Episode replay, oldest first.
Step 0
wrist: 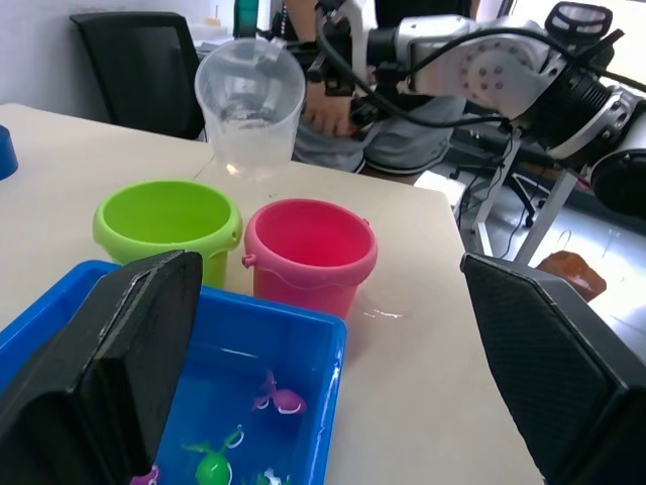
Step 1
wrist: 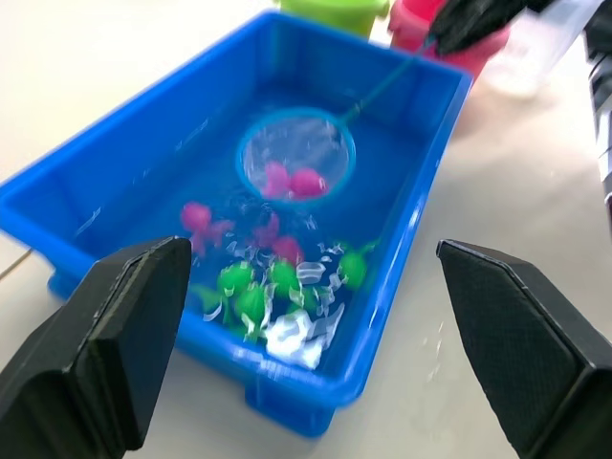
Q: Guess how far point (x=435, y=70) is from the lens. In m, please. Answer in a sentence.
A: From the lens, point (x=435, y=70) is about 0.306 m away.
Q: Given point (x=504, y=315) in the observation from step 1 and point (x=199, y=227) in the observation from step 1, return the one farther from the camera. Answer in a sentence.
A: Measured from the camera, the farther of point (x=504, y=315) in the observation from step 1 and point (x=199, y=227) in the observation from step 1 is point (x=199, y=227) in the observation from step 1.
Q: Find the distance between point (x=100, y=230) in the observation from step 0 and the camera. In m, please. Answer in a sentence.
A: The depth of point (x=100, y=230) in the observation from step 0 is 0.295 m.
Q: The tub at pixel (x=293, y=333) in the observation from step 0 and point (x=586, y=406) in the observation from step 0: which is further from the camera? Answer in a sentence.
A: Of the tub at pixel (x=293, y=333) in the observation from step 0 and point (x=586, y=406) in the observation from step 0, the more remote from the camera is the tub at pixel (x=293, y=333) in the observation from step 0.
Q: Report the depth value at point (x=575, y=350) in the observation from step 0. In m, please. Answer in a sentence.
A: The camera sees point (x=575, y=350) in the observation from step 0 at a depth of 0.062 m.
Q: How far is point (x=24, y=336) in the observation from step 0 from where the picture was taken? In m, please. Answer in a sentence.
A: Point (x=24, y=336) in the observation from step 0 has a depth from the camera of 0.229 m.
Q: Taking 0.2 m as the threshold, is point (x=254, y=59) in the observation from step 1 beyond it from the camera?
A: Yes
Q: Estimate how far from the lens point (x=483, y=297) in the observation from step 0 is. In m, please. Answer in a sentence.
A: The distance from the camera to point (x=483, y=297) in the observation from step 0 is 0.092 m.
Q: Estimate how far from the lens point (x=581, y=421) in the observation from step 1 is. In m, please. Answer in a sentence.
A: The photo places point (x=581, y=421) in the observation from step 1 at a depth of 0.057 m.
